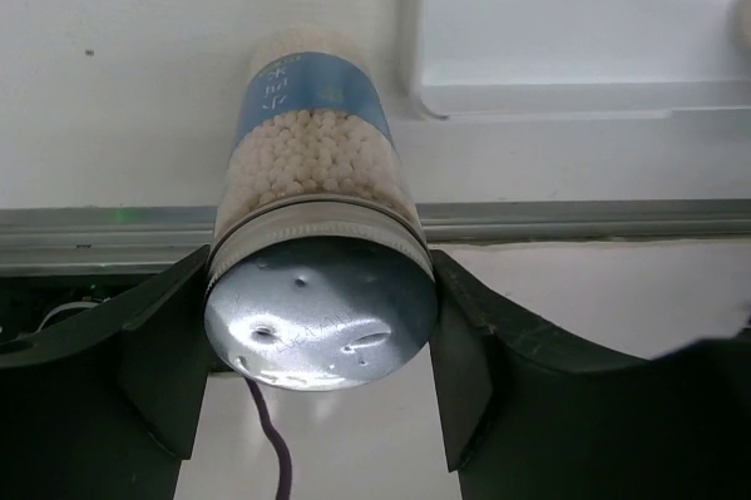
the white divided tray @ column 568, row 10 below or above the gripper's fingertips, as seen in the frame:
above
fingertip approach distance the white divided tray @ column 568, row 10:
158 millimeters
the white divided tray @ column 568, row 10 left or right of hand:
right
